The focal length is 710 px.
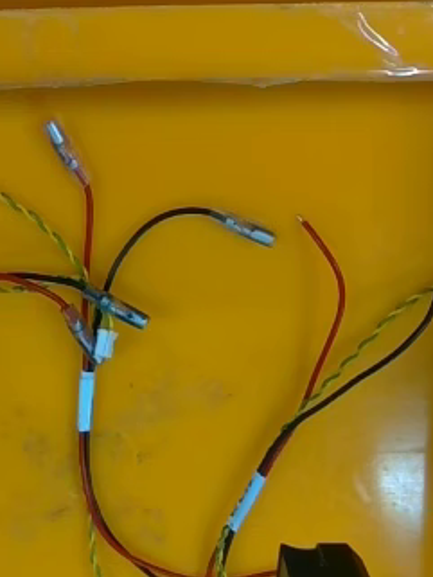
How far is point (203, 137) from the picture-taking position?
21.6 cm

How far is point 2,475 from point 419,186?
0.568ft

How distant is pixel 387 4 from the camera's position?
0.480 ft

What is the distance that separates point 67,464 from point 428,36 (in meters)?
0.183

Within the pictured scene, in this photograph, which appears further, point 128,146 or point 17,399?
point 17,399

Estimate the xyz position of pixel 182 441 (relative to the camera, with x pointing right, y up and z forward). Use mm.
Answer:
(-13, -53, 257)

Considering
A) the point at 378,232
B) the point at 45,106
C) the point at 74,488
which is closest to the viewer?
the point at 45,106

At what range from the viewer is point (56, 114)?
0.678ft

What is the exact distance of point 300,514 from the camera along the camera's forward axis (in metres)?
0.276

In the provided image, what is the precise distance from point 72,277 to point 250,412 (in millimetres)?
80

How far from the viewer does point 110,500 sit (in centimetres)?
26.3

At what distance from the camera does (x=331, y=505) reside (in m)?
0.276

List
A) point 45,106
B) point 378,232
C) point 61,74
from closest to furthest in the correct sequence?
point 61,74 < point 45,106 < point 378,232

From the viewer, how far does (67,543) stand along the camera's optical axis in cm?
26.8

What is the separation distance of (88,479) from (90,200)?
10.2 cm

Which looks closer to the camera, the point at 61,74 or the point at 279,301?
the point at 61,74

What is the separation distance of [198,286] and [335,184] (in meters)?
0.054

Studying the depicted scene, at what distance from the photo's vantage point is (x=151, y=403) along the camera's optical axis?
0.818 ft

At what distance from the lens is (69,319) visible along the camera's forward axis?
222mm

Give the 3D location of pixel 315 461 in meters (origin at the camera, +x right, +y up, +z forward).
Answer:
(0.034, -0.061, 0.268)

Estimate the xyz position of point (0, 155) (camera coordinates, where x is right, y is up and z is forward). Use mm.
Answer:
(-66, 41, 209)

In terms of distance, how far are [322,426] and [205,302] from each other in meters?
0.064

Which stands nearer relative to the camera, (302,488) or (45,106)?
(45,106)
